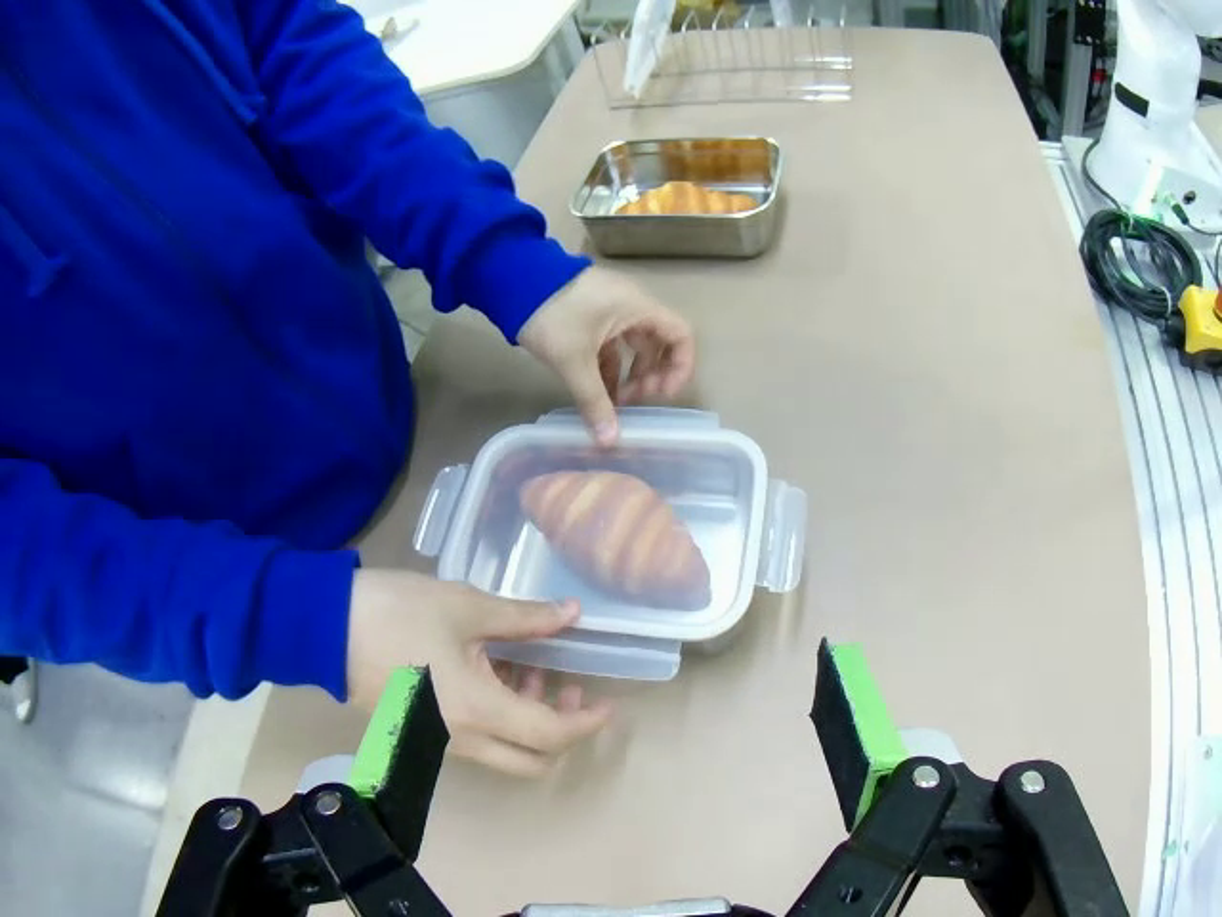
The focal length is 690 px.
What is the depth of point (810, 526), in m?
0.434
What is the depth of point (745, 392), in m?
0.504
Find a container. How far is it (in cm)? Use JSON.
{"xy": [732, 476], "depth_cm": 42.8}
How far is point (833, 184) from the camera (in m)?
0.613
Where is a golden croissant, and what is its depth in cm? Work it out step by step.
Location: (676, 199)
Edge pixels: (636, 198), (753, 198)
Size in pixels = 753 - 636 = 117 px
Real size ≈ 10.7 cm
Distance from the camera = focal length * real size / size in pixels = 690 * 10.7 / 117 = 63.1 cm
